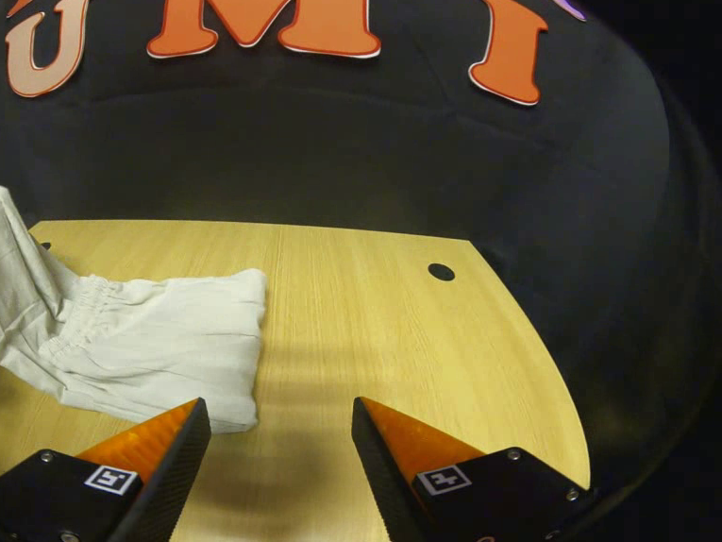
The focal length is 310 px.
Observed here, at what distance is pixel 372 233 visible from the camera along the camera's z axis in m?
0.635

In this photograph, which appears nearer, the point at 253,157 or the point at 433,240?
the point at 253,157

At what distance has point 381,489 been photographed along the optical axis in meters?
0.087

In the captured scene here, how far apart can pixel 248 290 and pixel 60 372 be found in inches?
10.44

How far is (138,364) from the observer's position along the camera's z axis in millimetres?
226

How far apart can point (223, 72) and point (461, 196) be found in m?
0.494

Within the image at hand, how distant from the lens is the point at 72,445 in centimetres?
14.8

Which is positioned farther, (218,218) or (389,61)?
(218,218)

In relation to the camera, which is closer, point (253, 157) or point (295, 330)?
point (295, 330)

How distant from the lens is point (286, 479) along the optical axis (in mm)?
214

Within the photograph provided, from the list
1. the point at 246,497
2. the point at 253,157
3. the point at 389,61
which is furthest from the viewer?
the point at 253,157

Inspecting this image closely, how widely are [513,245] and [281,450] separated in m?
0.674

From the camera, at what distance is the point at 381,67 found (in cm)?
36.5

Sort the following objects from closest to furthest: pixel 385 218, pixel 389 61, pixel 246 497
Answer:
pixel 246 497
pixel 389 61
pixel 385 218

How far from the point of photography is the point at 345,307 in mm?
438

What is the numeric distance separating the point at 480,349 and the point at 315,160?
43.2 centimetres

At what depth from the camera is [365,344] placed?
38.4 centimetres

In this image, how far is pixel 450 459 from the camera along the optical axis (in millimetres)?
88

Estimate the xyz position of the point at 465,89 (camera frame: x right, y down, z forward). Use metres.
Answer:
(0.200, -0.330, 0.395)

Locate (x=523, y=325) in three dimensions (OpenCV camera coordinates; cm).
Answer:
(29.3, 10.1, 47.1)

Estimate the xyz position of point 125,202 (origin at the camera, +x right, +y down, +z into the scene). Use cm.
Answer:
(-48.4, -17.3, 47.8)

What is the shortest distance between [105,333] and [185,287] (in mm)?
132

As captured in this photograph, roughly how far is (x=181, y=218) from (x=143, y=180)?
12.6cm
